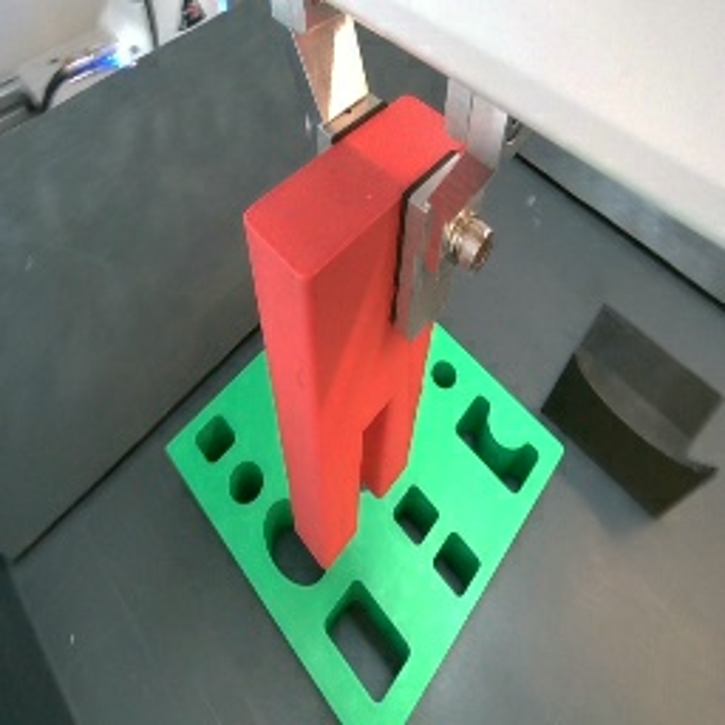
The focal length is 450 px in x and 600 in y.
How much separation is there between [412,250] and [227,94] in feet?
1.751

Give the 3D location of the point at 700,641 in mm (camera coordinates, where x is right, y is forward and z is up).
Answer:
(271, 344, -162)

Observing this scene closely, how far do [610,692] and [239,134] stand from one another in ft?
1.804

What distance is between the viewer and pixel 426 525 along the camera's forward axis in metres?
0.359

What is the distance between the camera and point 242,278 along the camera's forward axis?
43.8 centimetres

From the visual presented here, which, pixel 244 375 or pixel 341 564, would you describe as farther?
pixel 244 375

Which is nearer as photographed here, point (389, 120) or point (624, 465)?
point (389, 120)

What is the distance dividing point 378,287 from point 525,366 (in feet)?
1.186

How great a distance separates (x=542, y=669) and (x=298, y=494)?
254 millimetres

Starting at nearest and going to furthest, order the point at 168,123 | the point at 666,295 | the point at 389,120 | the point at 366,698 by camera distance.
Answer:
the point at 389,120 → the point at 366,698 → the point at 666,295 → the point at 168,123

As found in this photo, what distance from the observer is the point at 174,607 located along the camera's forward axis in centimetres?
34.5

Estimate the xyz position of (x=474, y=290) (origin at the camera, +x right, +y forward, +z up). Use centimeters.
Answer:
(13.3, 49.0, 6.3)

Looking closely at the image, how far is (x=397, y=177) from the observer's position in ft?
0.390

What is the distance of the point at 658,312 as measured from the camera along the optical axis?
0.484m

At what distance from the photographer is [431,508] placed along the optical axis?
0.339 metres

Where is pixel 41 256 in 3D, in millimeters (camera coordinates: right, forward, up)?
(-309, 433, 81)

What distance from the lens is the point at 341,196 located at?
0.115 m

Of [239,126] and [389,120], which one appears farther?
[239,126]

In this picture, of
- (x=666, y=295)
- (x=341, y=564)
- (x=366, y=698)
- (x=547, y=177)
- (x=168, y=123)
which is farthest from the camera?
(x=547, y=177)

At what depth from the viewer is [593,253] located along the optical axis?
20.41 inches

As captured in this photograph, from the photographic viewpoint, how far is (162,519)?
1.226ft

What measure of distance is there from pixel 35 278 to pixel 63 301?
0.039 meters

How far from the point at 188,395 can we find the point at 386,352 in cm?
31.9
